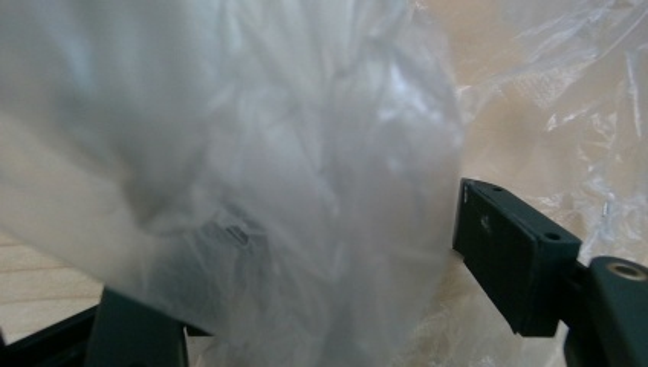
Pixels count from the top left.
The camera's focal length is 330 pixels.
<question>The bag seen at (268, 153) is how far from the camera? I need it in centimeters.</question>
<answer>Its depth is about 10.1 centimeters.</answer>
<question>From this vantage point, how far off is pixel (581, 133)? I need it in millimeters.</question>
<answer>That's 137 millimeters.</answer>
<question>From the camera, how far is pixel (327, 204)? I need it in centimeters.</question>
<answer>9.5 centimeters, roughly.</answer>
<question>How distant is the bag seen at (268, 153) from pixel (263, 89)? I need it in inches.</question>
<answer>Around 1.2 inches, point to point.</answer>
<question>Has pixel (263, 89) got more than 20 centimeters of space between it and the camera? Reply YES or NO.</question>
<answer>NO</answer>
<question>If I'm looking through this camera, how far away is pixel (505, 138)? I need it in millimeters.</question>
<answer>135 millimeters.</answer>
